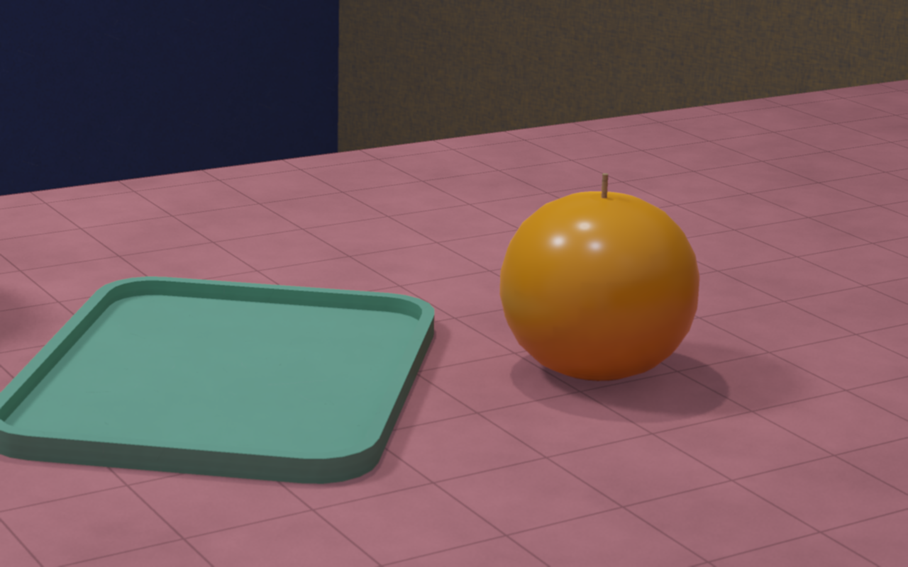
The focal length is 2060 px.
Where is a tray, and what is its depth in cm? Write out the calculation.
Location: (220, 380)
Edges: (26, 365), (408, 392)
Span in the image = √((408 − 26)² + (392 − 365)²) = 383 px
Actual span ≈ 15.7 cm
Depth = focal length × actual span / span in the image = 2060 × 15.7 / 383 = 84.4 cm
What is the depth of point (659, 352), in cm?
84.8
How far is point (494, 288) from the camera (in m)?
0.982
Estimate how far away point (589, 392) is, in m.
0.858
